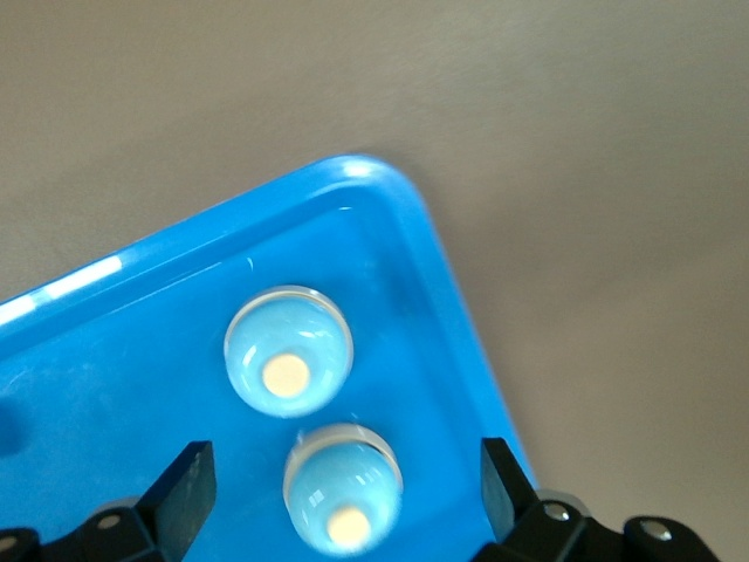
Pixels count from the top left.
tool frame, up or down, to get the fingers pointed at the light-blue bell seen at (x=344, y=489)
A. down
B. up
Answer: A.
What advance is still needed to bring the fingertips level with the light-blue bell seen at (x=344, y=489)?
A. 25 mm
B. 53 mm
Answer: B.
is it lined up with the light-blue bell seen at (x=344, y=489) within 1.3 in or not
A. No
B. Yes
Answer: A.
